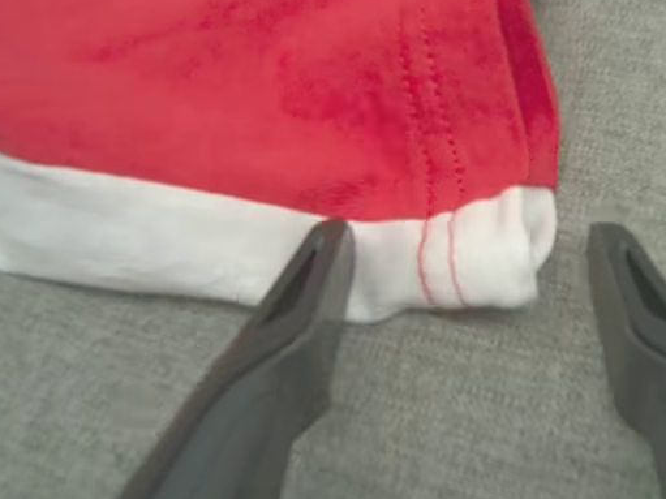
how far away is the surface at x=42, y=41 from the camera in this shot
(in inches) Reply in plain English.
Roughly 5.1 inches from the viewpoint.
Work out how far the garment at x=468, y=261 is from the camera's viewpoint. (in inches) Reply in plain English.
It's 3.8 inches away.
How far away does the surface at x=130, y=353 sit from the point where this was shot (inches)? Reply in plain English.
Close to 4.5 inches.
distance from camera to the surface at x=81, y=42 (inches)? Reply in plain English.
5.1 inches or so.
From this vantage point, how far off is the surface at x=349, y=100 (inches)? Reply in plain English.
Maybe 4.5 inches.
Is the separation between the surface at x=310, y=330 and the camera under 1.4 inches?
Nope
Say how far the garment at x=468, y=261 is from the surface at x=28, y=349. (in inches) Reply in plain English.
Close to 3.0 inches.
